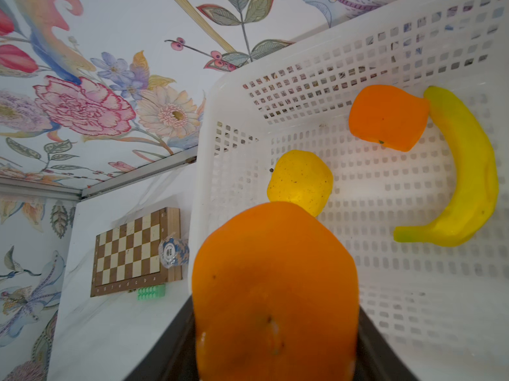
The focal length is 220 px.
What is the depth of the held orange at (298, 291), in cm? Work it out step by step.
True span ≈ 5.7 cm
Edge pixels: (192, 291), (358, 291)
Apparent span = 358 − 192 = 166 px
Distance = focal length × true span / apparent span = 220 × 5.7 / 166 = 7.6 cm
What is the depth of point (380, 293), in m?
0.234
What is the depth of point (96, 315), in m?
0.478
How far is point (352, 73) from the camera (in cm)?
24.9
